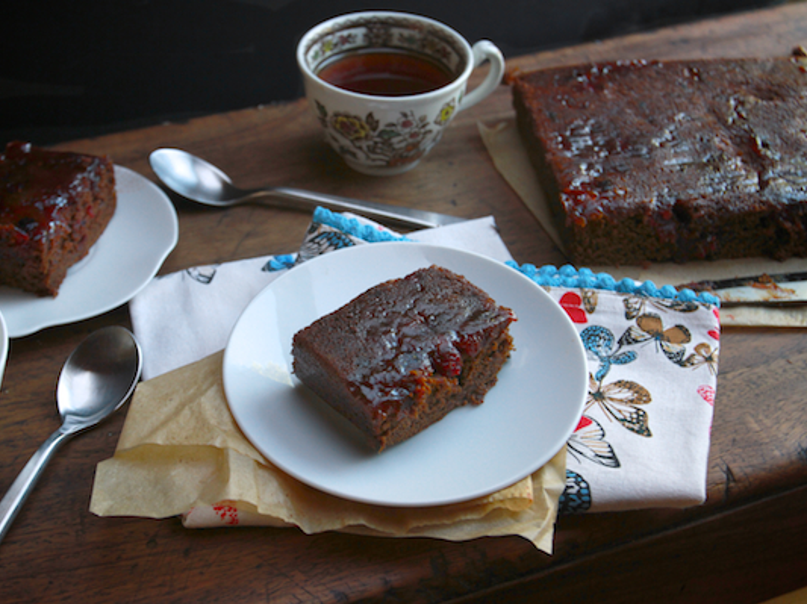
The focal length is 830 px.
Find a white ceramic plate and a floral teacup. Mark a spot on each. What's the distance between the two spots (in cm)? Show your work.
White ceramic plate: at (448, 442), depth ≈ 33.7 cm
Floral teacup: at (391, 112), depth ≈ 46.5 cm
Gap in the image plane ≈ 16.4 cm
Depth gap = 46.5 − 33.7 = 12.8 cm
Total distance = √(gap in the image plane² + depth gap²) = √(16.4² + 12.8²) = 20.8 cm
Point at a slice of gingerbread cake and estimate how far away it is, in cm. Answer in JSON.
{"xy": [406, 353], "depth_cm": 33.9}
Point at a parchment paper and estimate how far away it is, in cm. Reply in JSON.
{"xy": [230, 470], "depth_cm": 32.4}
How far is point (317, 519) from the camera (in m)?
0.321
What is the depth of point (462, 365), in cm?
34.3
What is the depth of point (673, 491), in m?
0.341
